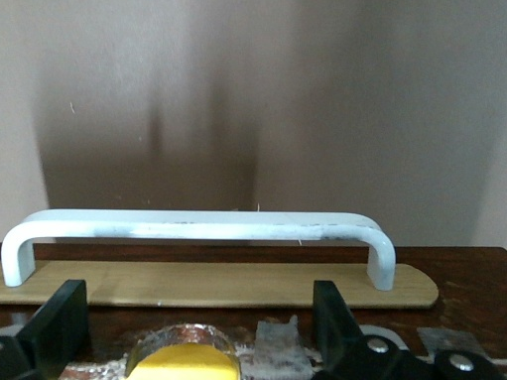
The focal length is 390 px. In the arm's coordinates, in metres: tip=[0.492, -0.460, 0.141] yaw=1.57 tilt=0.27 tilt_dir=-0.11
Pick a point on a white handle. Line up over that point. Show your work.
White handle: pixel (49, 223)
Going straight down, the gripper lands at: (201, 291)
Offset right in the picture ≈ -0.059 m
Offset up in the picture ≈ 0.036 m
Picture right, in the arm's axes = (cos(yaw), sin(yaw)) = (cos(1.57), sin(1.57)) = (0.001, 1.000)
Picture up, in the arm's axes = (-sin(yaw), cos(yaw)) = (-1.000, 0.001)
Move = offset right × picture right + offset up × picture up = -0.059 × (0.001, 1.000) + 0.036 × (-1.000, 0.001) = (-0.036, -0.059) m
New position = tip + move = (0.492, -0.460) + (-0.036, -0.059) = (0.456, -0.519) m
Distance to move = √((-0.036)² + (-0.059)²) = 0.069 m
Lined up before moving (within 0.02 m)? 0.069 ≥ 0.02, so no
